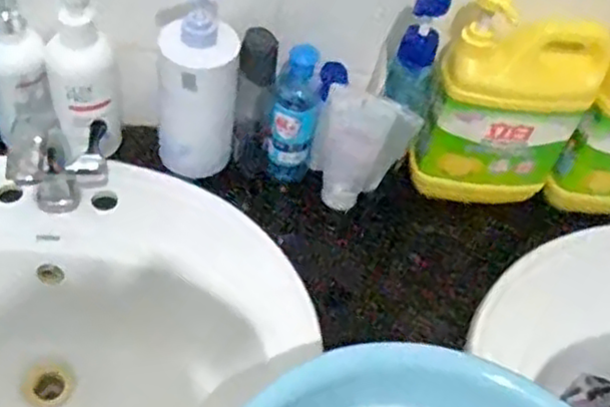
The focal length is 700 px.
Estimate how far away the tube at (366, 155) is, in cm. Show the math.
Edges: (381, 96), (335, 210)
True size ≈ 12.8 cm
Apparent size = √((381 - 335)² + (210 - 96)²) = 123 px
Distance from the camera = focal length × true size / apparent size = 700 × 12.8 / 123 = 72.8 cm
